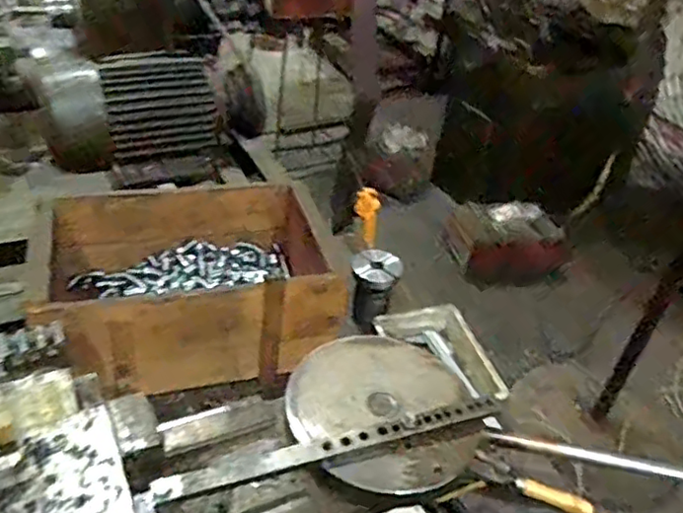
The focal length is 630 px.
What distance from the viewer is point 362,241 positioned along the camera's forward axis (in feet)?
3.659

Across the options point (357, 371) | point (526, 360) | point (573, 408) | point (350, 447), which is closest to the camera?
point (350, 447)

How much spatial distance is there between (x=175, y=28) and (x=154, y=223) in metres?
0.588

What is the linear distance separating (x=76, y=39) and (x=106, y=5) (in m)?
0.098

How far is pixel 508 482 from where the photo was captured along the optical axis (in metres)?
0.715

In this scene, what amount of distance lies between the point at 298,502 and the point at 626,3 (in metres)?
2.073

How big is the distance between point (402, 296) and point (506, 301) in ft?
1.402

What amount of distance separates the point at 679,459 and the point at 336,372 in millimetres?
1567

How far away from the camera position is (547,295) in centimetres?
237.5

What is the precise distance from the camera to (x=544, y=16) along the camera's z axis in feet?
7.282

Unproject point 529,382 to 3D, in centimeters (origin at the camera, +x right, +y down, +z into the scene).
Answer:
(54.3, 36.3, 183.4)

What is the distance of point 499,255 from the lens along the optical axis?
7.775 feet

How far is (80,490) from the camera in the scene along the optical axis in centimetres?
46.1

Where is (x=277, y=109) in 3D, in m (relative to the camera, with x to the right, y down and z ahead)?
(-0.273, -0.628, 2.722)

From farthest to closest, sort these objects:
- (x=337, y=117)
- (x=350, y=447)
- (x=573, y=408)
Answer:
(x=337, y=117)
(x=573, y=408)
(x=350, y=447)

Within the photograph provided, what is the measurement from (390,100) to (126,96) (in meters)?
1.960

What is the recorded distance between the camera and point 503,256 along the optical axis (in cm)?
236.6

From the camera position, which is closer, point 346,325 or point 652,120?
point 346,325

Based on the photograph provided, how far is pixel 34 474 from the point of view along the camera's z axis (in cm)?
46.2

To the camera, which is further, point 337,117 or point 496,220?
point 337,117

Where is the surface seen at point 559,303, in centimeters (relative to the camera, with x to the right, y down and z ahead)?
(81.6, 17.6, 238.1)

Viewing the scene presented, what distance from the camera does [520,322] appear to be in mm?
2405

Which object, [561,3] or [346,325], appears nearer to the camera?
[346,325]
